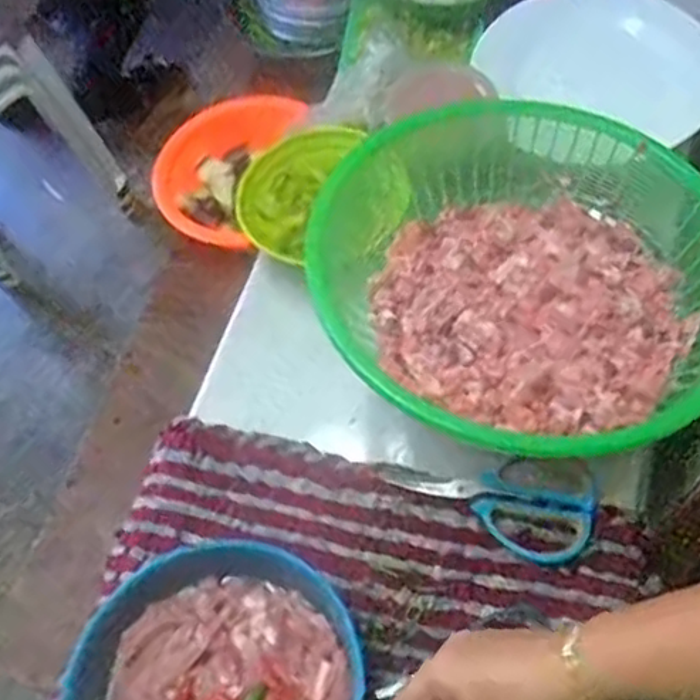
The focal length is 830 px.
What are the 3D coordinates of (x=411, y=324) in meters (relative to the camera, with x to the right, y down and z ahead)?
(0.049, -0.020, 0.659)

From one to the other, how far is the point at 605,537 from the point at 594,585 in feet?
0.13

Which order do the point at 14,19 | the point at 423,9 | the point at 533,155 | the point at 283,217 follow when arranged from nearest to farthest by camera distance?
1. the point at 533,155
2. the point at 283,217
3. the point at 423,9
4. the point at 14,19

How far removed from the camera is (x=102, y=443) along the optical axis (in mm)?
1133

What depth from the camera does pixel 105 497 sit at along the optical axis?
1065 mm

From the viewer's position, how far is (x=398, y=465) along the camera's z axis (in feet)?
2.39

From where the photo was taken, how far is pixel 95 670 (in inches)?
24.57

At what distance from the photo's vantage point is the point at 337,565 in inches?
27.28

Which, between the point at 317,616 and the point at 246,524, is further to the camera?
the point at 246,524

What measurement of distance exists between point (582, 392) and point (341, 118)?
40.4 centimetres

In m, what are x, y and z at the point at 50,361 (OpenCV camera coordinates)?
(-0.622, 0.024, 1.763)

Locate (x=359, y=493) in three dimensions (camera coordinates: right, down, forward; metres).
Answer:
(0.009, 0.126, 0.724)

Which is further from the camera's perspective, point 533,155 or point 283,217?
point 283,217

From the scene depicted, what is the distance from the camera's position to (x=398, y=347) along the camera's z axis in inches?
25.76

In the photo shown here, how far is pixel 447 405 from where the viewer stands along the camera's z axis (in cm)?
62.7

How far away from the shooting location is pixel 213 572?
0.65 m

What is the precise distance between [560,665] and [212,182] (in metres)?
0.96

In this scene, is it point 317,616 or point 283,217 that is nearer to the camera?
point 317,616

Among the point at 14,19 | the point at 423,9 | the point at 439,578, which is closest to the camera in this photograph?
the point at 439,578

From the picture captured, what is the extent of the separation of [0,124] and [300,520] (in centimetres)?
136.9

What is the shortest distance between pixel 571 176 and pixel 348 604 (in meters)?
0.42

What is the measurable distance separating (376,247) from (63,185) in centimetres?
128.8

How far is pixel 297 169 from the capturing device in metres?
0.85
